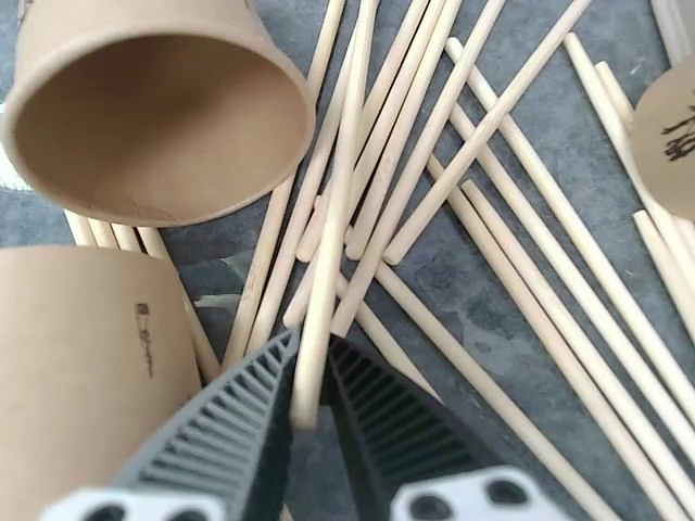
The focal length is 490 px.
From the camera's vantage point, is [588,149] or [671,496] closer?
[671,496]

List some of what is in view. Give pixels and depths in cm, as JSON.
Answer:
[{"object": "single chopstick", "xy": [338, 217], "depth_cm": 11.9}]

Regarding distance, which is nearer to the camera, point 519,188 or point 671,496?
point 671,496

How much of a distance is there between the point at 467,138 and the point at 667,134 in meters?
0.060

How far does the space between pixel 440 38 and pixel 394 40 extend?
1.7 centimetres

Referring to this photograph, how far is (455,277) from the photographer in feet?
0.529

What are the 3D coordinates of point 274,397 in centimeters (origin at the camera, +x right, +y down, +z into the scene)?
(-1.3, 2.6, 9.2)

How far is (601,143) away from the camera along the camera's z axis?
17.6cm

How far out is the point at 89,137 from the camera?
0.480ft

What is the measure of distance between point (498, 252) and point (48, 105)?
5.32 inches

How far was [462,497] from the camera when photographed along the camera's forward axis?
6.6cm

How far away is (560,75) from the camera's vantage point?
184mm

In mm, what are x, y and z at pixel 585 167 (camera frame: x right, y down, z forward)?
(85, -33, 173)

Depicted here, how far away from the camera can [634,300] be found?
16.0cm

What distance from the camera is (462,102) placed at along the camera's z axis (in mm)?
179

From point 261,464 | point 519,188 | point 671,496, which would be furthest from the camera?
point 519,188

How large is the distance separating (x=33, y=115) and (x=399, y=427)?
109 mm

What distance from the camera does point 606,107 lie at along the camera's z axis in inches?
6.85
